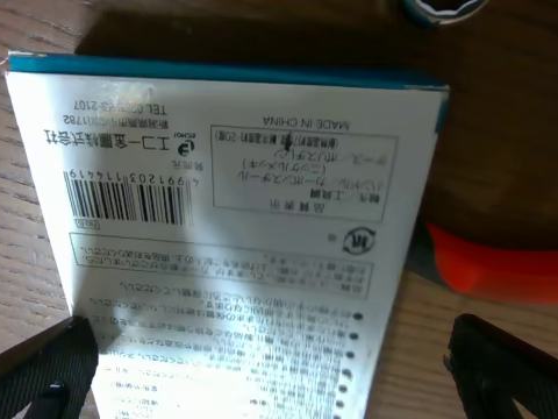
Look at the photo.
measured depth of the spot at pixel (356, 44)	3.2 in
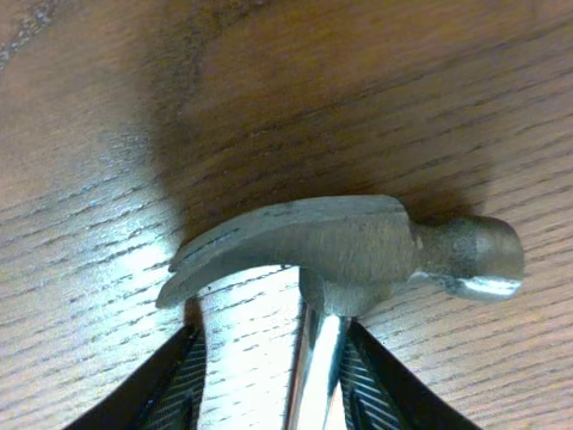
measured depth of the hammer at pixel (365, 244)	2.7 in
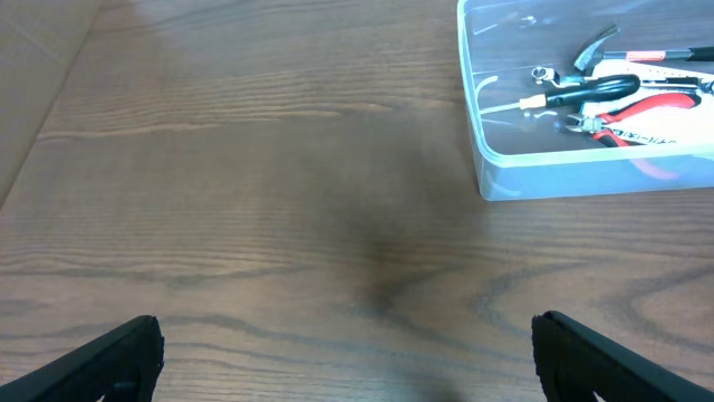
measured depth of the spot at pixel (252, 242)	14.8 in
